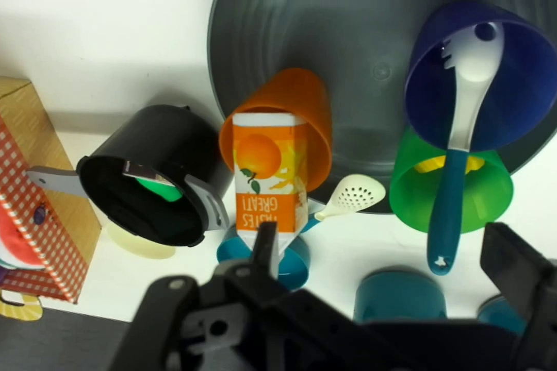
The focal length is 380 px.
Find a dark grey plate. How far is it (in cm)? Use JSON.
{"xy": [346, 39], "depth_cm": 27.9}
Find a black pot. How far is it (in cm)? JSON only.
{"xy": [165, 140], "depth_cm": 30.5}
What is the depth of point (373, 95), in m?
0.31
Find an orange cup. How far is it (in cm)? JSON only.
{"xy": [293, 93], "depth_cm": 24.4}
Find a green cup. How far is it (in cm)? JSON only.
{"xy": [488, 182], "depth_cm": 26.1}
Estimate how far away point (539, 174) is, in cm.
33.6
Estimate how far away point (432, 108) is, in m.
0.23
